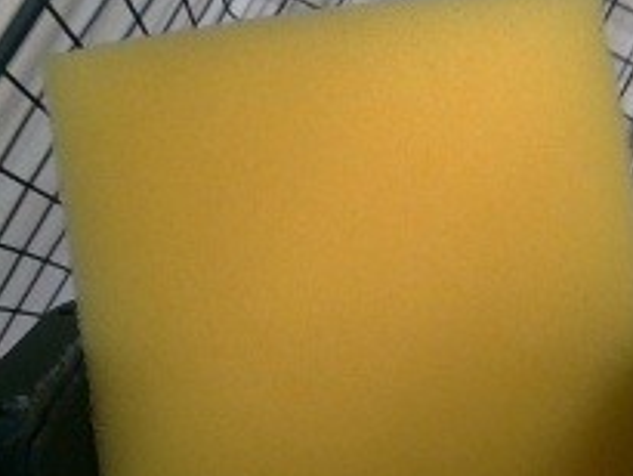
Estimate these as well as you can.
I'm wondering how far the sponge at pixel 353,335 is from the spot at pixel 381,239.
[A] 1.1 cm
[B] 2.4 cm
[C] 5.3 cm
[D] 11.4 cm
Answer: [A] 1.1 cm
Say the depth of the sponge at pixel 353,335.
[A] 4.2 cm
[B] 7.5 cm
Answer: [B] 7.5 cm
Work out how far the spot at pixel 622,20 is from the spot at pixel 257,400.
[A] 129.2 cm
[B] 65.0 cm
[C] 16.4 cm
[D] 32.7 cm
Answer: [C] 16.4 cm
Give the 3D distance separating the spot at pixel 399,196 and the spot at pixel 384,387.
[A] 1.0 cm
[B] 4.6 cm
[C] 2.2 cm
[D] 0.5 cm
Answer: [C] 2.2 cm
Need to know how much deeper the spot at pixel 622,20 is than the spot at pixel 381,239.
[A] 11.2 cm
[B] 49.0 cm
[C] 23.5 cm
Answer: [A] 11.2 cm
